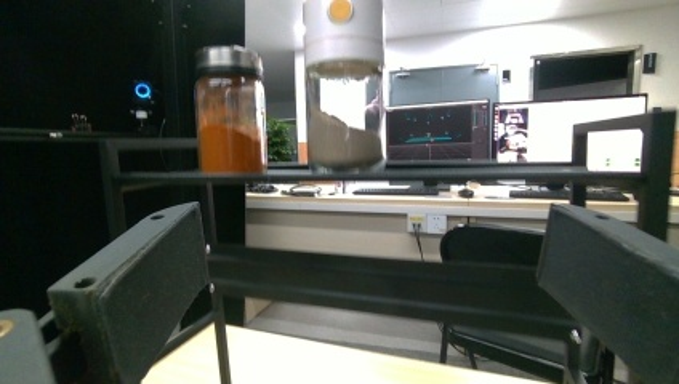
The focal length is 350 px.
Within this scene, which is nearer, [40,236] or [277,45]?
[40,236]

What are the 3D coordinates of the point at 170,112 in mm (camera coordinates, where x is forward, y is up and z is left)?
(1574, 359, 766)

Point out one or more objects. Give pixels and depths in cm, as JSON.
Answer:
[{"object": "orange jar", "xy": [229, 112], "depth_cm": 30.7}, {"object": "white-lidded jar", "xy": [345, 88], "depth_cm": 25.6}]

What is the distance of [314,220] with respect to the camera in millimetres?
1770

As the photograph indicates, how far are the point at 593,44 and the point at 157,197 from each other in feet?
11.077

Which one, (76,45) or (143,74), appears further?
(143,74)

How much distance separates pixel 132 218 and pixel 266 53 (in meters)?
2.636

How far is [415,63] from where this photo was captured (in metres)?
3.257

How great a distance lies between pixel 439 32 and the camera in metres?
3.195

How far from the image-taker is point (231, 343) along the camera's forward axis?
593 millimetres

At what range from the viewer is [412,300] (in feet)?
1.039

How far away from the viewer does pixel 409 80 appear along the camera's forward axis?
3.216 metres

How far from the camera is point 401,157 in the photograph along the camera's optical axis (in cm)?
191.7

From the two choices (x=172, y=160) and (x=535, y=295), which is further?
(x=172, y=160)

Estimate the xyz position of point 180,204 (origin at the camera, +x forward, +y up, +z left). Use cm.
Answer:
(157.6, -5.5, 72.2)

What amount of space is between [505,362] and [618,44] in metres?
3.011

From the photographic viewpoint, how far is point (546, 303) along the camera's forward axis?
10.66 inches

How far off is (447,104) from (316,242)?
0.989 metres
